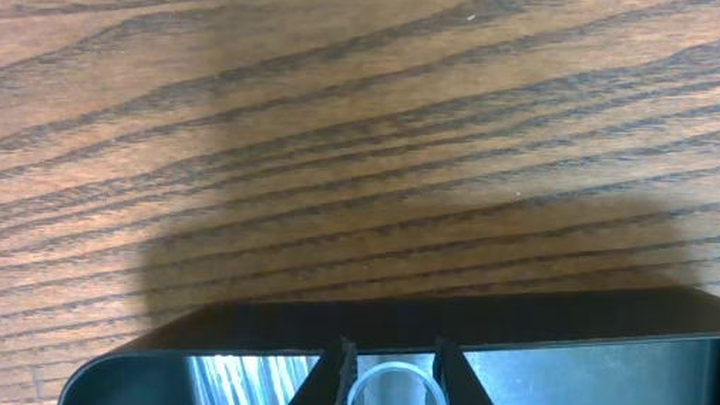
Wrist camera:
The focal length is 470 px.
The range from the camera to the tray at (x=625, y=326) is 9.9 cm.
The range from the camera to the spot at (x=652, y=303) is 11.6 cm.
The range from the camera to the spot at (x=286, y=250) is 14.6 cm.
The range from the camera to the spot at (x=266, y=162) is 14.2 cm.
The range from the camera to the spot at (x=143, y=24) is 14.1 cm.
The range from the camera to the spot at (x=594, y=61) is 12.5 cm.
